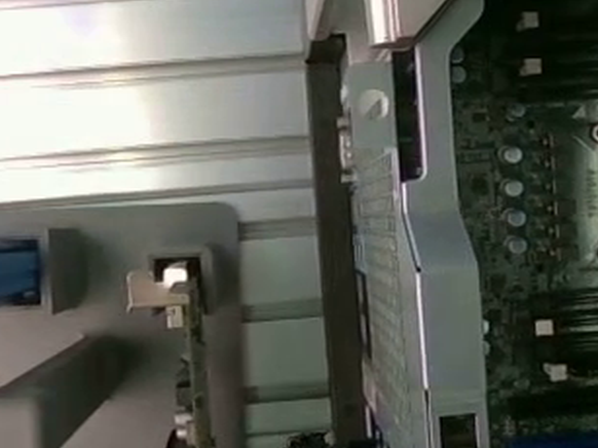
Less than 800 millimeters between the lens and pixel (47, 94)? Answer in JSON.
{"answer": true}
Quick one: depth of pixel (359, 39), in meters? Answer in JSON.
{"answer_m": 0.308}
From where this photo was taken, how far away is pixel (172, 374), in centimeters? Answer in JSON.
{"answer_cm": 36.5}
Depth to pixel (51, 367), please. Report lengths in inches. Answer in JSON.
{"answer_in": 11.1}
